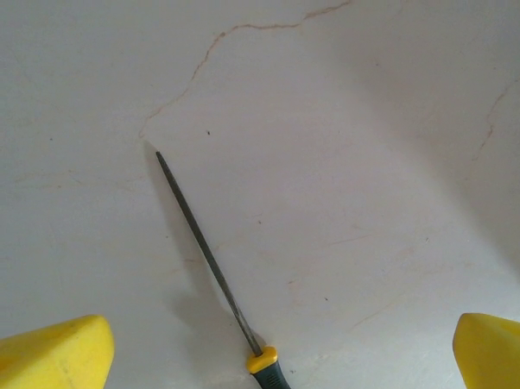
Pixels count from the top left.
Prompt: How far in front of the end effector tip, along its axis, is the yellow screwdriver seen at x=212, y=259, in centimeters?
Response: Approx. 7.1 cm

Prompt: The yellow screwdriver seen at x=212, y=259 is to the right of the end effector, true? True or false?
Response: False

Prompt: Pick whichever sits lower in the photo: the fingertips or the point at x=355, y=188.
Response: The fingertips

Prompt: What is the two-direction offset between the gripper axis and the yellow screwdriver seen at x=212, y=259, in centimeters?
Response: 3.4 cm to the left; 2.4 cm down

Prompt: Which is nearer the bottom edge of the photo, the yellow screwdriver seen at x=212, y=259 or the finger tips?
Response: The finger tips

